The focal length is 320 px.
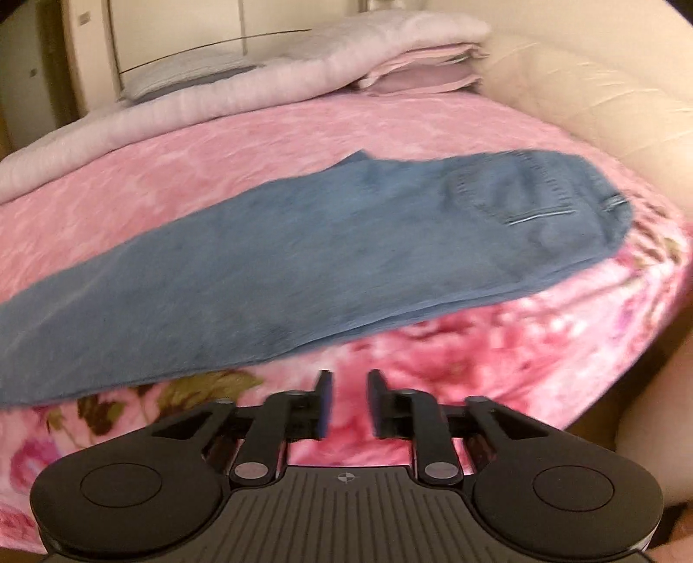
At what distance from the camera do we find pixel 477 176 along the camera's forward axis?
351mm

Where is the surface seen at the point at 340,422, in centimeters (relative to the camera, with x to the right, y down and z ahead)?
(-0.3, 6.7, 16.8)

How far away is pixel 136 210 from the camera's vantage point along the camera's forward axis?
367 mm

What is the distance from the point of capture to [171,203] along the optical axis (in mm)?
378

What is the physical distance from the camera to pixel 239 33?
139.4 centimetres

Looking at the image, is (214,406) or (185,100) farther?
(185,100)

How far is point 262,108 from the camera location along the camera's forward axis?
29.25 inches

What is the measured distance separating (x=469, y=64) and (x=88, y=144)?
44.77 inches

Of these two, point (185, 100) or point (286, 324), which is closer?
point (286, 324)

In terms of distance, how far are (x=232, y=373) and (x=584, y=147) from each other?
37.01 inches

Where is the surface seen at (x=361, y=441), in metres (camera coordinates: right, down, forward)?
(0.009, 0.076, 0.162)

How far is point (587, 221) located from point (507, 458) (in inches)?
14.98

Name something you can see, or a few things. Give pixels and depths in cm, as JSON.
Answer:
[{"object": "jeans", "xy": [277, 259], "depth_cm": 26.2}, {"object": "back pocket", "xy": [519, 195], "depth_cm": 32.8}]

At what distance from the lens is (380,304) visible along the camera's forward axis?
0.758 feet

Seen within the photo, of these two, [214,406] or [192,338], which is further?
[192,338]

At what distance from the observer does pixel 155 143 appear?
0.581 m

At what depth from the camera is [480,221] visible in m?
0.314

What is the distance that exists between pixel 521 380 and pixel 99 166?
0.815 meters
